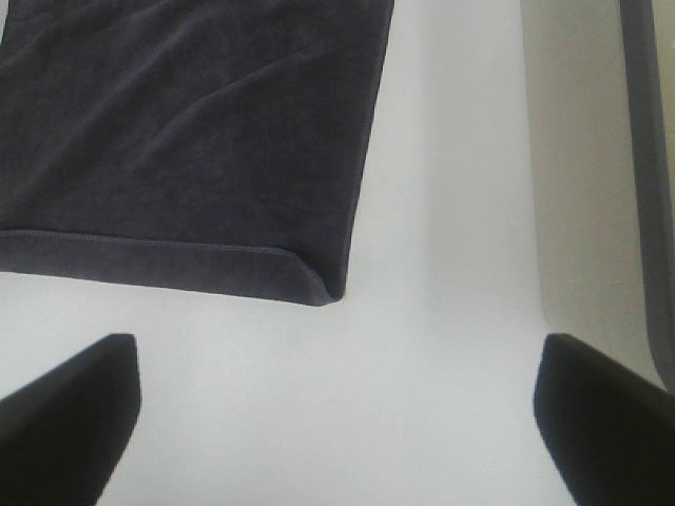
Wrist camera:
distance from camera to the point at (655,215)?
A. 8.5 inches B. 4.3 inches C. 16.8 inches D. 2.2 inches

A

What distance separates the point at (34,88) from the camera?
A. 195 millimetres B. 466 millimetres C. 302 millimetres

B

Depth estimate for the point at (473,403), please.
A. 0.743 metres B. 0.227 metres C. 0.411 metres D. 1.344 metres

C

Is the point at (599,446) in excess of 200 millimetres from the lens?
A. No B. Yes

A

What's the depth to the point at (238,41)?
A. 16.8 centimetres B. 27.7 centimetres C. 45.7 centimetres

C

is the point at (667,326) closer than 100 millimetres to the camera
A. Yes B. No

B

